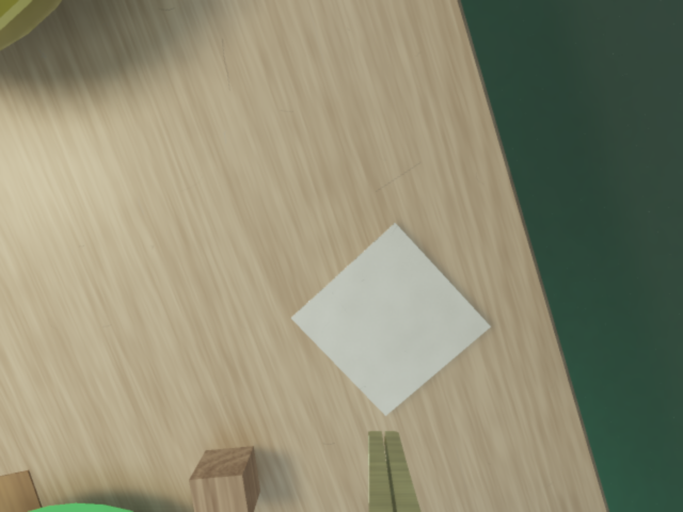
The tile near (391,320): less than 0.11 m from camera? no
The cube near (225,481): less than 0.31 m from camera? yes
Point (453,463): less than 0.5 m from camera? yes
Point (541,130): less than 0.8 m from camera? yes
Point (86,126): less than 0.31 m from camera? yes
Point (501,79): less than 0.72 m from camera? yes
